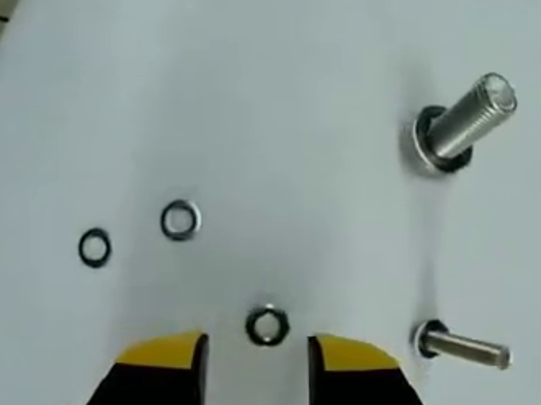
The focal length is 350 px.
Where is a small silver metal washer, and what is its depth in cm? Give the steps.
Pixel: (268, 324)
Edge pixels: (245, 326), (288, 326)
Size in pixels = 288 − 245 = 43 px
Real size ≈ 1.8 cm
Depth = focal length × real size / size in pixels = 350 × 1.8 / 43 = 14.7 cm
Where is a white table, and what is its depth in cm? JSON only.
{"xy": [247, 33], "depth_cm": 18.2}
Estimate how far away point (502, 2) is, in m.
0.197
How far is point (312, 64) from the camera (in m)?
0.176
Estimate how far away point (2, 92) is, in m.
0.178
